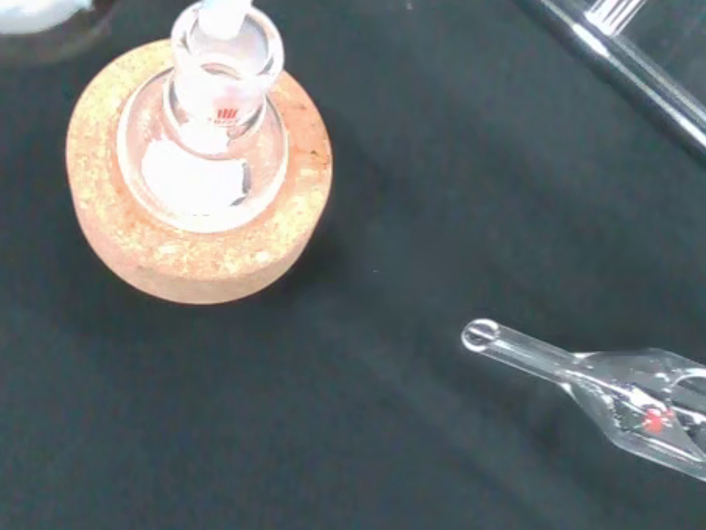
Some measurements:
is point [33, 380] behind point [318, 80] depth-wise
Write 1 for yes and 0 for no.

0

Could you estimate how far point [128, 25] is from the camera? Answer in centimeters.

32.8

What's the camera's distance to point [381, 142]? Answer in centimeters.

33.6

